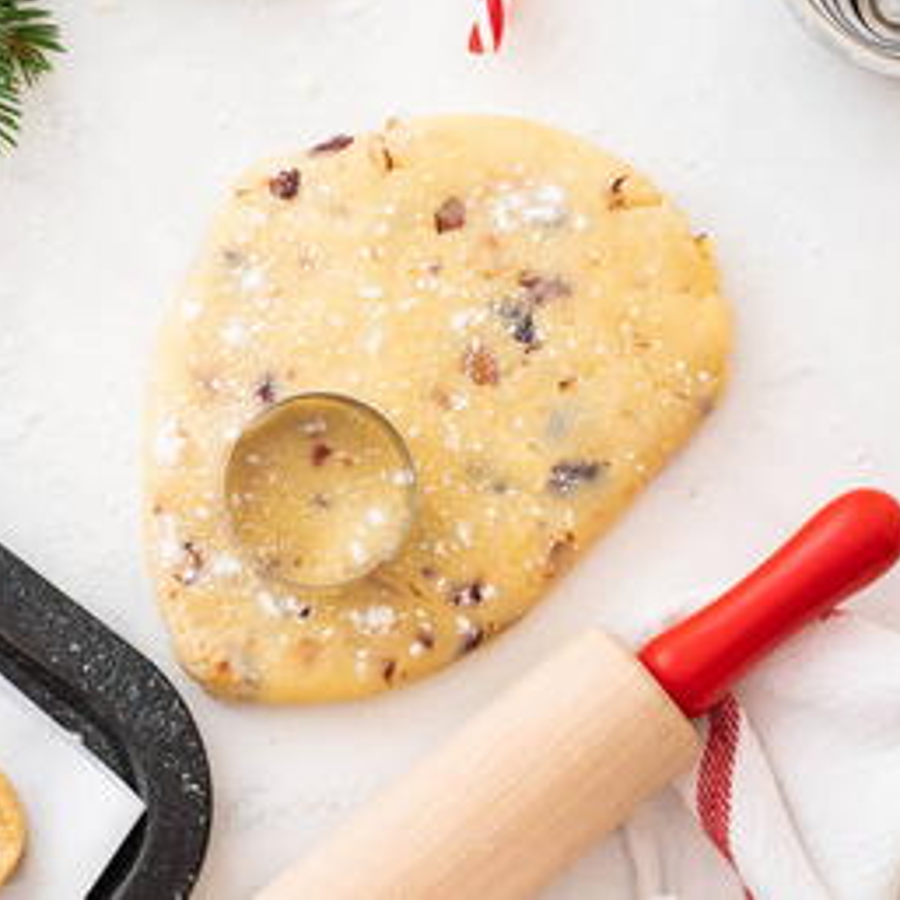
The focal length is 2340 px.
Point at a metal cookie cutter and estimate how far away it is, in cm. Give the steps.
Pixel: (320, 488)
Edge pixels: (225, 523), (411, 460)
Span in pixels = √((411 − 225)² + (523 − 460)²) = 196 px
Actual span ≈ 5.6 cm
Depth = focal length × actual span / span in pixels = 2340 × 5.6 / 196 = 66.9 cm
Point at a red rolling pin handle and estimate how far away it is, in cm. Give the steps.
Pixel: (779, 597)
Edge pixels: (663, 688), (898, 506)
Span in pixels = √((898 − 663)² + (688 − 506)²) = 297 px
Actual span ≈ 8.1 cm
Depth = focal length × actual span / span in pixels = 2340 × 8.1 / 297 = 63.8 cm
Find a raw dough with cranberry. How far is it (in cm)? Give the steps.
Pixel: (457, 355)
Edge pixels: (176, 649), (632, 173)
Span in pixels = √((632 − 176)² + (649 − 173)²) = 659 px
Actual span ≈ 18.9 cm
Depth = focal length × actual span / span in pixels = 2340 × 18.9 / 659 = 67.1 cm
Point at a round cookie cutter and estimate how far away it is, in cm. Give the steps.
Pixel: (292, 421)
Edge pixels: (260, 411), (390, 558)
Span in pixels = √((390 − 260)² + (558 − 411)²) = 196 px
Actual span ≈ 5.5 cm
Depth = focal length × actual span / span in pixels = 2340 × 5.5 / 196 = 65.7 cm
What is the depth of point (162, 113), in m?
0.691
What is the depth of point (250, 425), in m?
0.654
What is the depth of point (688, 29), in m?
0.692
